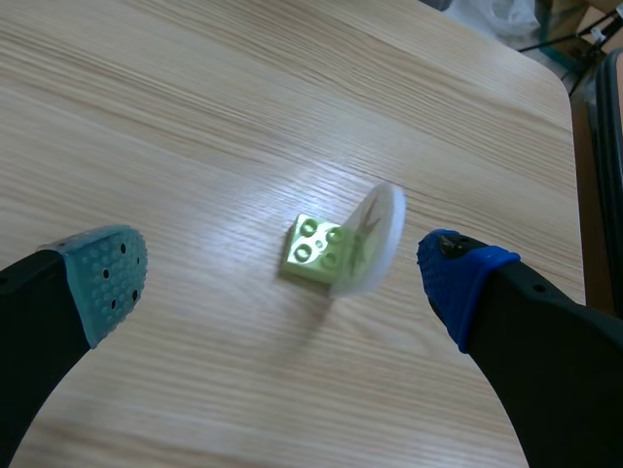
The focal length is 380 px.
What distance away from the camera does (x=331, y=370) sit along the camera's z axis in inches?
8.95

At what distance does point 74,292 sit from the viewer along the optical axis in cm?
8.9

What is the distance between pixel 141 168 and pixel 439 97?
0.25 m

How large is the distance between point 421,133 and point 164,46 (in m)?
0.21

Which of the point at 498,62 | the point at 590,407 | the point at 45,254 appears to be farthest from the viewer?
the point at 498,62

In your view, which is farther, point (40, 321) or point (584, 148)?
point (584, 148)

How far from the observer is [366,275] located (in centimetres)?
18.0

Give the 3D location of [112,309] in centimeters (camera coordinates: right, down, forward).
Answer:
(-5.6, 2.1, 10.4)

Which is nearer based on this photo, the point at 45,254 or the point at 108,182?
the point at 45,254

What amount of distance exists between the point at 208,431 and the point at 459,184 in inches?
9.91

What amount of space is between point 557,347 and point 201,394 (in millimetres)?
179

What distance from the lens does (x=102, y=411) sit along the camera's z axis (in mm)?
183

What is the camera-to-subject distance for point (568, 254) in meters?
0.33

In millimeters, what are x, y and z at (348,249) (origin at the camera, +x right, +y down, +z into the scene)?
(18, 10, 221)

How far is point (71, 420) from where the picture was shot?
17.8cm

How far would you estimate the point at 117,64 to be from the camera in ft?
0.80

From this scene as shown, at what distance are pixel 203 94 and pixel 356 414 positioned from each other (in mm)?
228

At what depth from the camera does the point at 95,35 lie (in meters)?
0.24

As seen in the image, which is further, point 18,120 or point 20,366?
point 18,120

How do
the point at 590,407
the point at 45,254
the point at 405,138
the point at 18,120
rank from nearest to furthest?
the point at 590,407 < the point at 45,254 < the point at 18,120 < the point at 405,138

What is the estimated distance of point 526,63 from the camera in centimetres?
39.9

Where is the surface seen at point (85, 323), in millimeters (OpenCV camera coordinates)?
(-58, 23, 94)

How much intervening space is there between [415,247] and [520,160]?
0.508 ft
